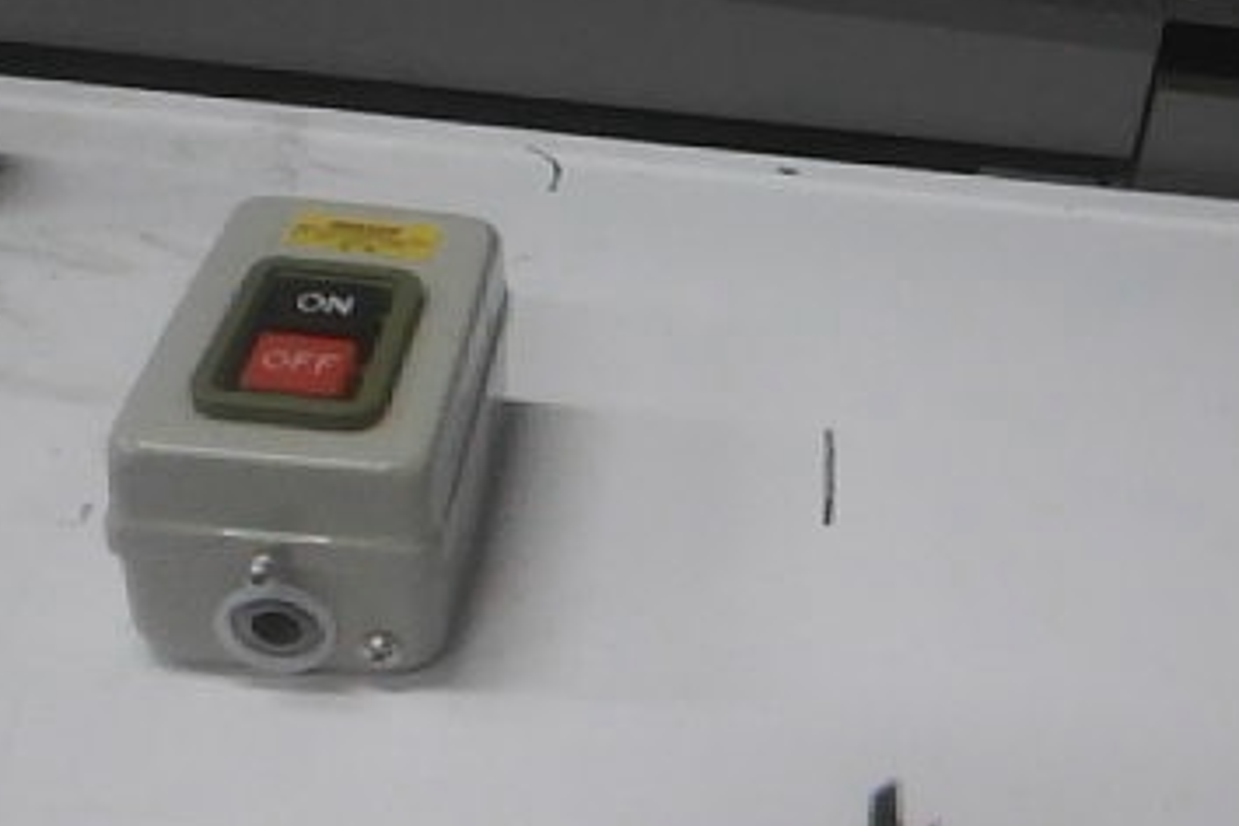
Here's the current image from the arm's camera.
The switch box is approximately 3in in width.
